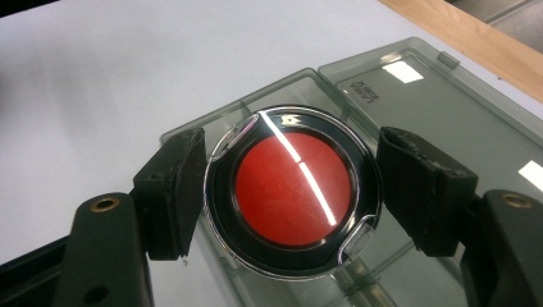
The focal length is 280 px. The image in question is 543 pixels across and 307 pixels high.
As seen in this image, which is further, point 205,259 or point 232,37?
point 232,37

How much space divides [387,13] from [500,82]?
14.6 centimetres

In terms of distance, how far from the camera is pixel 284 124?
0.291ft

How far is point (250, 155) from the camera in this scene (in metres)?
0.087

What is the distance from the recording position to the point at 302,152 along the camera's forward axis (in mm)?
87

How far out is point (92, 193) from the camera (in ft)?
0.718

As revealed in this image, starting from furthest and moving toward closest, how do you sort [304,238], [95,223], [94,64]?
[94,64] > [304,238] > [95,223]

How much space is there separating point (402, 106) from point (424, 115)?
0.065ft

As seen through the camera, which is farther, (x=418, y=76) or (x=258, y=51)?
(x=258, y=51)

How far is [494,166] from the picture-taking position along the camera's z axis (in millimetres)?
216

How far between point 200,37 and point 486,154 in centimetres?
30.5

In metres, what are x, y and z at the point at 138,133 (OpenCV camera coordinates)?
(-0.119, -0.018, 0.249)

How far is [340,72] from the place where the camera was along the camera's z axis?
281 mm

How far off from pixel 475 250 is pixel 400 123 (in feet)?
0.641

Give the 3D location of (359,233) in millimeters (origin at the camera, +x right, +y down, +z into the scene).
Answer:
(27, 24, 84)

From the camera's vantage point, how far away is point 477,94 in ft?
0.834

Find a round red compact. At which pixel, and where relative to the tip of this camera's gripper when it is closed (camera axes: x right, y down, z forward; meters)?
(293, 189), offset (-0.002, 0.005, -0.028)

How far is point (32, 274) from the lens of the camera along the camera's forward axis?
6.2 centimetres
